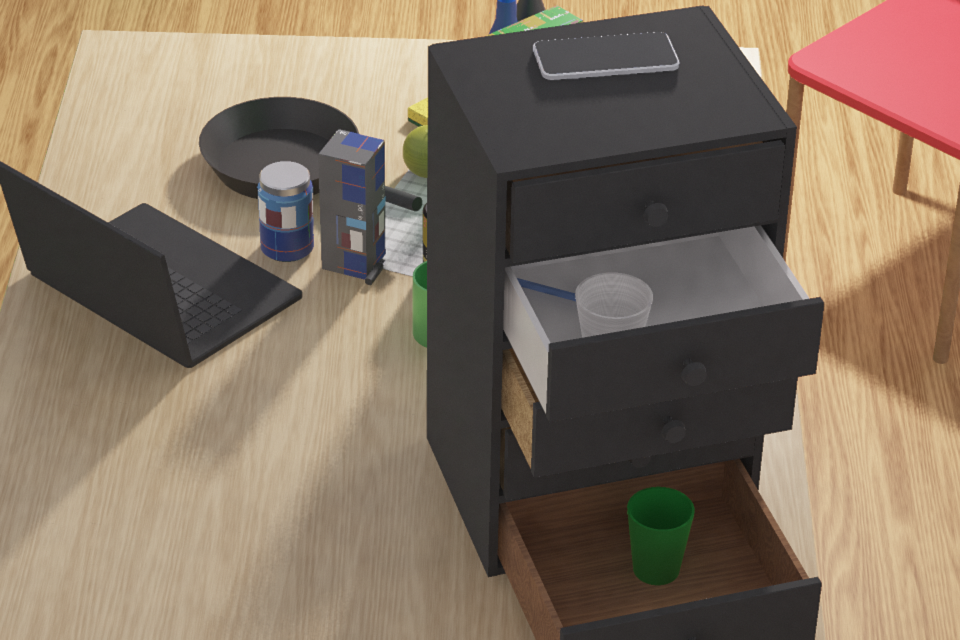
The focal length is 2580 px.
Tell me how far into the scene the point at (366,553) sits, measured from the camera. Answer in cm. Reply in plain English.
That's 318 centimetres.
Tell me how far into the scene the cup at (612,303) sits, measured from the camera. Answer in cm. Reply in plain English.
That's 292 centimetres.
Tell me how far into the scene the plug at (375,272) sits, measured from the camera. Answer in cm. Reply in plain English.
That's 363 centimetres.
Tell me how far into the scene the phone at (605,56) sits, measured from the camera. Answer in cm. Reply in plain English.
That's 297 centimetres.
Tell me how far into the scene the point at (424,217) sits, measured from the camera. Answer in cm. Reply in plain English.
That's 358 centimetres.
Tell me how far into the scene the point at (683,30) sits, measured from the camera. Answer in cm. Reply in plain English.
That's 304 centimetres.
